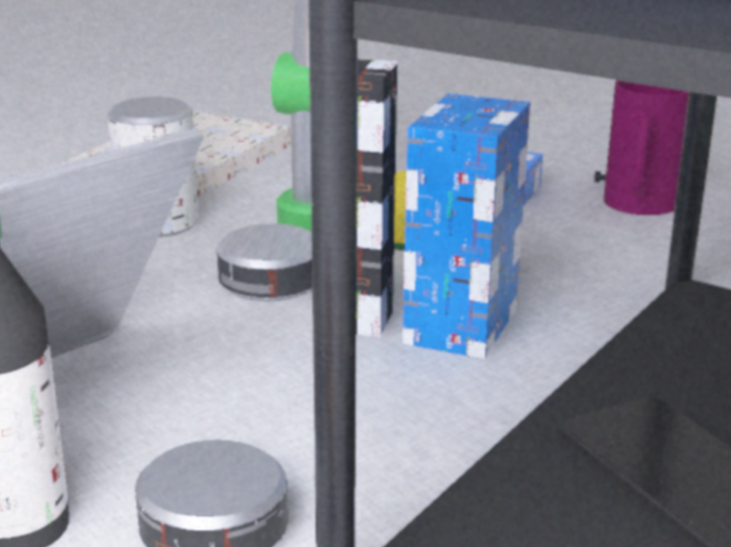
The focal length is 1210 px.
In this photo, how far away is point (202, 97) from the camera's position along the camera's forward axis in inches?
57.81

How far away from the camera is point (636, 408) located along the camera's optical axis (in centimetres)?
76.3

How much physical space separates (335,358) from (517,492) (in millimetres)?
198

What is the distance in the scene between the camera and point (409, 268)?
0.861 m

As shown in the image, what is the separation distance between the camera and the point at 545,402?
2.576ft

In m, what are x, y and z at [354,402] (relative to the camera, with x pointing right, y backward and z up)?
(-0.005, -0.562, -0.060)

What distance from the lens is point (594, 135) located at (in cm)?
133.3

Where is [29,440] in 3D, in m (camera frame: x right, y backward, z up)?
(-0.178, -0.632, -0.089)

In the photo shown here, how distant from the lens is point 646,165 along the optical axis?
1.100 metres

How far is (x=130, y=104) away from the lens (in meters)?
1.059

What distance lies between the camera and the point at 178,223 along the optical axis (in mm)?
1067
